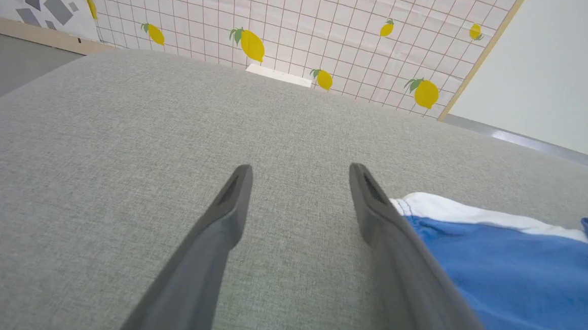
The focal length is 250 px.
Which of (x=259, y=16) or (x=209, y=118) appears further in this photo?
(x=259, y=16)

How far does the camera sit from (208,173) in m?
0.194

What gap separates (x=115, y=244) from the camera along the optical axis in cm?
14.6

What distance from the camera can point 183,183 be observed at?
183 mm

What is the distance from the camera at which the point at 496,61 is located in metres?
0.859

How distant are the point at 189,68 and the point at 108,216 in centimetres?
23.0

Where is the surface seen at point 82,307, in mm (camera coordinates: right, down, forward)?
(-108, 73, 122)

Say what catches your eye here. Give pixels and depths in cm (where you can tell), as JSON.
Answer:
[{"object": "garment", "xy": [500, 254]}, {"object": "lemon-patterned wall", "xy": [323, 22], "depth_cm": 71.0}]

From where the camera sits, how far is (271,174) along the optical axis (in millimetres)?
205

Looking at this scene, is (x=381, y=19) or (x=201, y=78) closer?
(x=201, y=78)

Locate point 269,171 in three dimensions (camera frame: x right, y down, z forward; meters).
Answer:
(-0.020, 0.005, 0.207)

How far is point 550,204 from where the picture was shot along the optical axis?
0.254 m

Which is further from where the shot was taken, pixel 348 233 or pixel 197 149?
pixel 197 149

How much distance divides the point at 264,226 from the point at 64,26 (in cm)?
118.4

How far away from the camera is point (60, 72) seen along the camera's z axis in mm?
278

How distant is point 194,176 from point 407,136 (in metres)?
0.239

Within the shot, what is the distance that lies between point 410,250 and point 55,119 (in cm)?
29.4

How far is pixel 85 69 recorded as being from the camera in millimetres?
285
